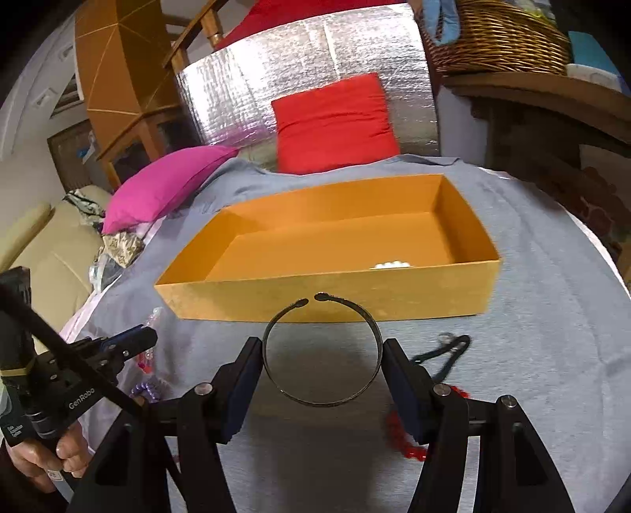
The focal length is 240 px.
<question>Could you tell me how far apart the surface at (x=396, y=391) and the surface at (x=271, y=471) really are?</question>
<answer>123 mm.</answer>
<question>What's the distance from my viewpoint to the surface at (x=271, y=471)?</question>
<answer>133 mm.</answer>
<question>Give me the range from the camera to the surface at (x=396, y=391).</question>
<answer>89 mm.</answer>
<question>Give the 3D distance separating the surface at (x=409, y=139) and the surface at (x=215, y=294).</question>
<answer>898 mm.</answer>
